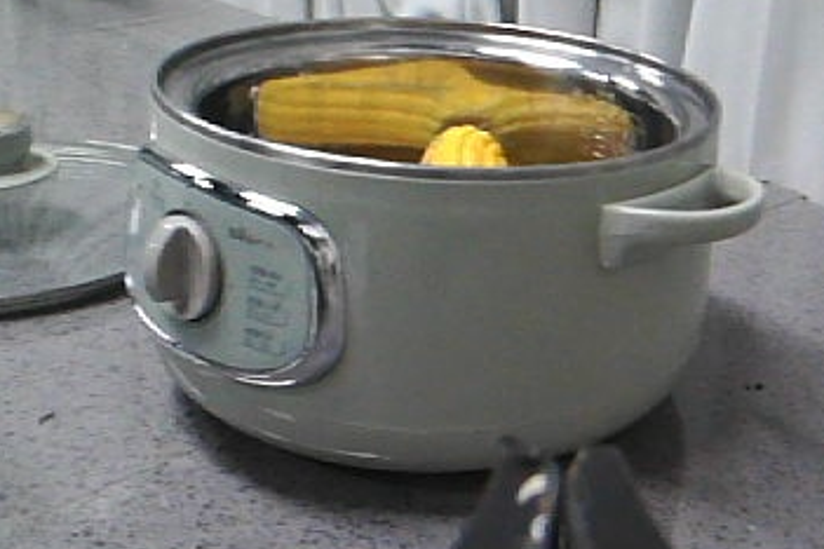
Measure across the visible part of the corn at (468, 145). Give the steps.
Physical size: about 3.4 cm
Opposite edges: (428, 145), (498, 145)
Apparent size = 498 - 428 = 70 px
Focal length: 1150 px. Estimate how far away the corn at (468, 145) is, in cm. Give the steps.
Distance from the camera = focal length * physical size / apparent size = 1150 * 3.4 / 70 = 55.9 cm
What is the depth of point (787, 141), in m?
0.802
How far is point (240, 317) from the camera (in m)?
0.413
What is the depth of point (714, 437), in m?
0.493
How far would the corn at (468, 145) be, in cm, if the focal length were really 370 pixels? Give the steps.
Distance from the camera = focal length * physical size / apparent size = 370 * 3.4 / 70 = 18.0 cm
